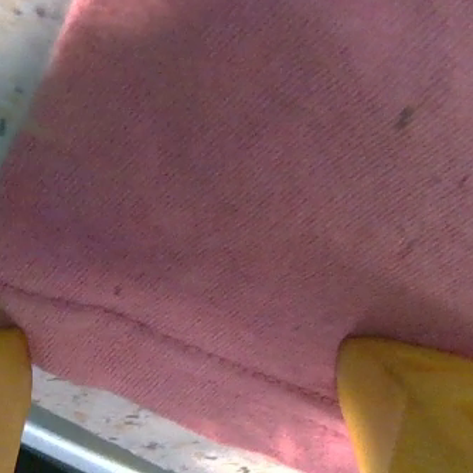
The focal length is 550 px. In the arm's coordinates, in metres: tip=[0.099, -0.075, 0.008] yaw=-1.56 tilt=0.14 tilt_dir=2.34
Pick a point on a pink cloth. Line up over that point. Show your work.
Pink cloth: pixel (330, 115)
Spot straight below the gripper: (186, 358)
Gap right in the image ~ 0.018 m
Gap up in the image ~ 0.048 m
Image right, in the arm's axes = (cos(yaw), sin(yaw)) = (cos(-1.56), sin(-1.56)) = (0.011, -1.000)
Image up, in the arm's axes = (-sin(yaw), cos(yaw)) = (1.000, 0.011)
Move = gap right * image right + gap up * image up = 0.018 * (0.011, -1.000) + 0.048 * (1.000, 0.011) = (0.048, -0.017) m
Goal = tip + move = (0.099, -0.075) + (0.048, -0.017) = (0.147, -0.092) m
Length of the move = sqrt(0.048**2 + (-0.017)**2) = 0.051 m
Lined up already (within 0.02 m)? 0.051 >= 0.02, so no
